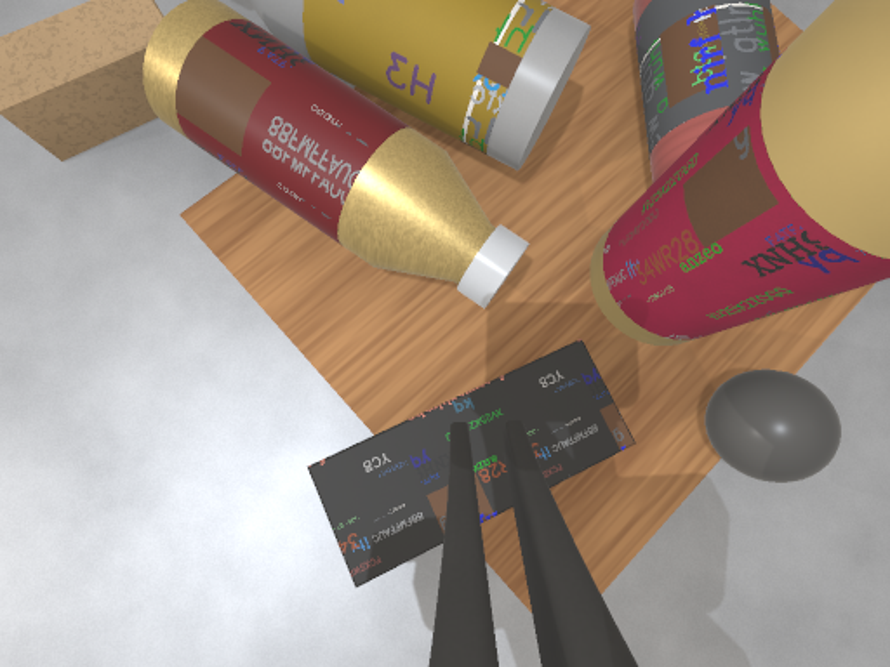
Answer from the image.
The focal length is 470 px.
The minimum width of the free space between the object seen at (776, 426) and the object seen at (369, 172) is 94 millimeters.
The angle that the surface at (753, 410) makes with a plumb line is 39°.
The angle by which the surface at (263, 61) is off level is 12°.
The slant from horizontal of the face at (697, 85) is 44°.
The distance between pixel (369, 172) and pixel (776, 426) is 165 millimeters.
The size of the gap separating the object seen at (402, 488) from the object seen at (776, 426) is 41 millimeters.
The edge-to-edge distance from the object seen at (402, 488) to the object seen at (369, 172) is 26 millimeters.
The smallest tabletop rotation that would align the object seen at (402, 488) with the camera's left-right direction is 25°.
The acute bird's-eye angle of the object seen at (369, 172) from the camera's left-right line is 35°.
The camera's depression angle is 78°.
